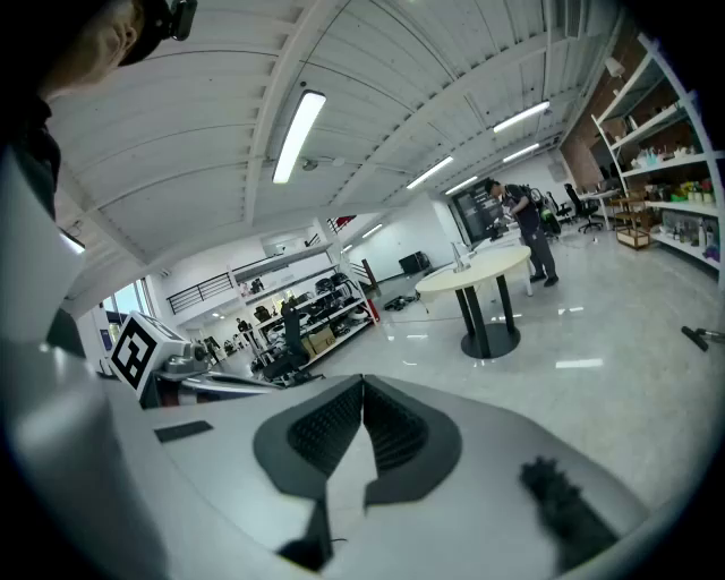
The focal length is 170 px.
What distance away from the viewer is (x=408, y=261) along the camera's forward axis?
596.5cm

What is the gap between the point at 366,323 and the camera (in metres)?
3.32

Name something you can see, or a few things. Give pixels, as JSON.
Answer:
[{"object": "table", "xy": [482, 269]}, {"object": "lamp", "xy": [458, 257]}]

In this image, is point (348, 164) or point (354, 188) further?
point (354, 188)

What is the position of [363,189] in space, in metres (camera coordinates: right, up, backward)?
(-0.084, 2.519, -3.858)

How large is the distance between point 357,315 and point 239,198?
9.493ft

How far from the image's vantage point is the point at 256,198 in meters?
2.34

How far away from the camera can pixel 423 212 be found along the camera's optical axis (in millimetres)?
5316

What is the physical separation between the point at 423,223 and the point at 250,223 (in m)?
5.01

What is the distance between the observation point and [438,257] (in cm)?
557.7

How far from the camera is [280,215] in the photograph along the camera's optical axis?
311.6 centimetres

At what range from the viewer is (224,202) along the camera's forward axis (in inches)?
76.99

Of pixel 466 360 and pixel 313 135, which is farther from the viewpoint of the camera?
pixel 313 135

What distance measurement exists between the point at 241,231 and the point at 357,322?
2801mm

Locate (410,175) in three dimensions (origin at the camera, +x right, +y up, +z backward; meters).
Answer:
(1.168, 3.091, -3.945)

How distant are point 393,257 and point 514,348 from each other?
5286mm

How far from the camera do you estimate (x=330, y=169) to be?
255.4 cm

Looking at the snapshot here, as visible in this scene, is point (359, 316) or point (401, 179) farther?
point (401, 179)
